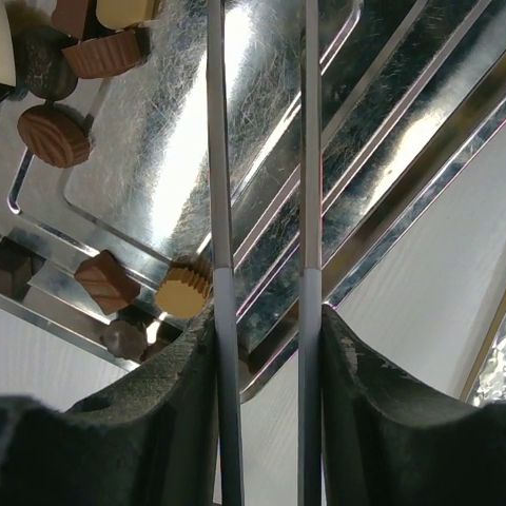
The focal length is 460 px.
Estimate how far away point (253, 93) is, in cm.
22.6
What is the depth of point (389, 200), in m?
0.248
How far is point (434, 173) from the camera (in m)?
0.236
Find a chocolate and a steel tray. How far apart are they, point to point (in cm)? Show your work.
Chocolate: at (53, 136), depth ~ 22.6 cm
Steel tray: at (434, 63), depth ~ 21.4 cm
Difference across the image ~ 18.9 cm
Depth difference = 22.6 - 21.4 = 1.2 cm
Distance = sqrt(difference across the image**2 + depth difference**2) = sqrt(18.9**2 + 1.2**2) = 18.9 cm
